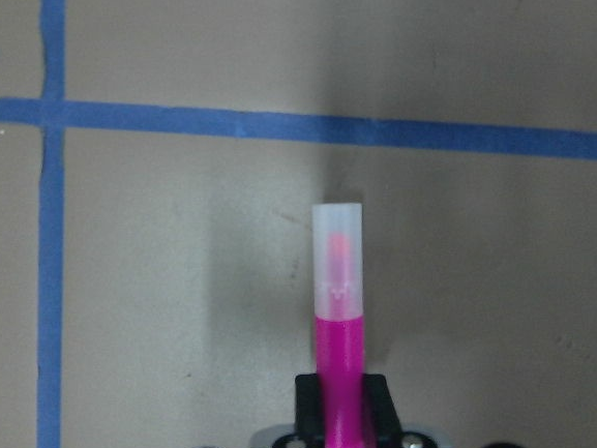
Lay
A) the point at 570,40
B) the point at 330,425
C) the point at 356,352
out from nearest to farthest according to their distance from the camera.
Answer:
the point at 330,425
the point at 356,352
the point at 570,40

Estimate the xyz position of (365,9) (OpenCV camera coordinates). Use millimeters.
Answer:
(24, -78, 175)

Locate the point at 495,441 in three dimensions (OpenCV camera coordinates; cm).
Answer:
(7.7, 8.5, 18.6)

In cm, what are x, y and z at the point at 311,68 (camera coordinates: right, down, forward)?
(0.5, -5.7, 17.7)

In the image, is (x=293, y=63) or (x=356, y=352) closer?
(x=356, y=352)

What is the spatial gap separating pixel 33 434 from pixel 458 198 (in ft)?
0.633

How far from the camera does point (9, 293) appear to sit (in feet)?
0.621

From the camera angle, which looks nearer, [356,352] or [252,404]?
[356,352]

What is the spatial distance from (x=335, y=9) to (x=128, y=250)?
11.9 centimetres

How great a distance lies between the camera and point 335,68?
177 mm

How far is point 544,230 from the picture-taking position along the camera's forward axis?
0.585 feet

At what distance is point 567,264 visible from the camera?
0.587 feet

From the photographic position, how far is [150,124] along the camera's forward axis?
0.596ft

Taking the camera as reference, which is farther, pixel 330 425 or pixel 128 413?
pixel 128 413

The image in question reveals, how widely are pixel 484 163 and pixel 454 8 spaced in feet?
0.186

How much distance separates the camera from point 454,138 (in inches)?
6.96

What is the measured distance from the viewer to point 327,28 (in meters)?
0.176

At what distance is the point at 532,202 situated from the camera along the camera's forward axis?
0.178 metres

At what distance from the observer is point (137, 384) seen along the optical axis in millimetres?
190

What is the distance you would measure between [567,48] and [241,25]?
0.118 metres

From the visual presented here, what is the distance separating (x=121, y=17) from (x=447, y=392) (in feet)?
0.617

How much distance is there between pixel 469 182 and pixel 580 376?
87 millimetres

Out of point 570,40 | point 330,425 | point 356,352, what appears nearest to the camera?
point 330,425
